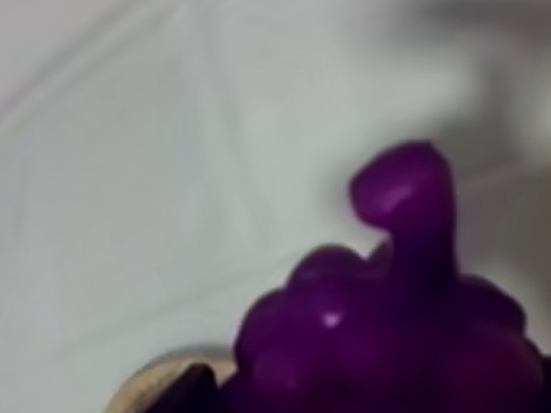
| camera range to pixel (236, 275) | 413 millimeters |
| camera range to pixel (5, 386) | 553 millimeters |
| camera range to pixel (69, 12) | 433 millimeters |
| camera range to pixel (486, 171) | 332 millimeters |
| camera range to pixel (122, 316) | 466 millimeters |
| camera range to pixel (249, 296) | 409 millimeters |
